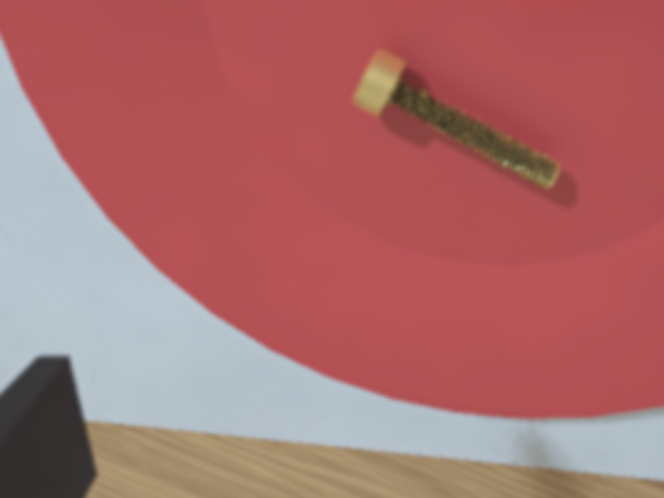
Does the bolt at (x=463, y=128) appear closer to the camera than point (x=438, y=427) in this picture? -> yes
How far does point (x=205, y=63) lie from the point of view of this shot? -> about 17.6 centimetres
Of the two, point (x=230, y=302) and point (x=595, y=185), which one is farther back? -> point (x=230, y=302)
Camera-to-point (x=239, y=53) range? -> about 17.2 centimetres
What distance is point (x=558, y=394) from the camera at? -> about 19.7 centimetres
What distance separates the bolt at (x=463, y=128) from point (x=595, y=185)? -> about 4.0 centimetres
